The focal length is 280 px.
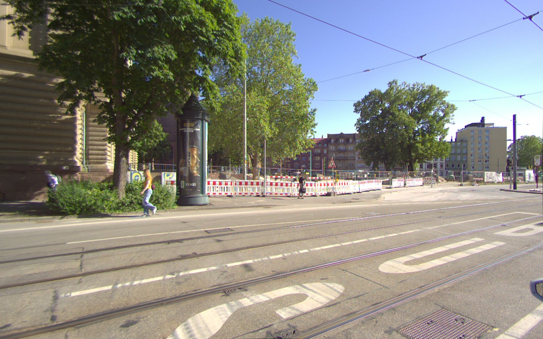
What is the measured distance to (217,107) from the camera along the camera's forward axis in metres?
14.1

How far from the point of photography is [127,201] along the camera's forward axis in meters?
11.6

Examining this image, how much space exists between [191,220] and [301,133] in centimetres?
2849

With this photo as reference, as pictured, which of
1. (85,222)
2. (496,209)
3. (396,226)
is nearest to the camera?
(396,226)

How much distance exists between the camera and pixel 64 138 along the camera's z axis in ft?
49.0

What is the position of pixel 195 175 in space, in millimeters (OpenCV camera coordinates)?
(-3749, 182, 13341)

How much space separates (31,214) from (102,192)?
2.20 metres

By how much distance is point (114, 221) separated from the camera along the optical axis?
8627 mm

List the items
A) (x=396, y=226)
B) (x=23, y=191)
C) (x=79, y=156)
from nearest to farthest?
(x=396, y=226) < (x=23, y=191) < (x=79, y=156)

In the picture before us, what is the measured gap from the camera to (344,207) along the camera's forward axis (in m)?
12.2

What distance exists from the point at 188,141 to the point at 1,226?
7.03m

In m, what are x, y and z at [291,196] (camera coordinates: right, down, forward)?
(1.22, 1.64, 19.38)

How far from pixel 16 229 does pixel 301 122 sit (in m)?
30.2

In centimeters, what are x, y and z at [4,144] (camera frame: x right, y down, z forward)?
(-1320, -127, 1365)

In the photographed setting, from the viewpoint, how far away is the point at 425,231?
7023 millimetres

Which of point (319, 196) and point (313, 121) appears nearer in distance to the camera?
point (319, 196)

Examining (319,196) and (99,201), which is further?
(319,196)

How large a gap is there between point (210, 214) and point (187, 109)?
549 cm

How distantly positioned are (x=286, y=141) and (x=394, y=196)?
19.2 meters

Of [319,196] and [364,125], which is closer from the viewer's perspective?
[319,196]

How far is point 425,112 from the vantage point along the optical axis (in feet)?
189

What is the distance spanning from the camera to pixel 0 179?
1349 cm

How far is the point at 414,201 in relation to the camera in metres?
15.0
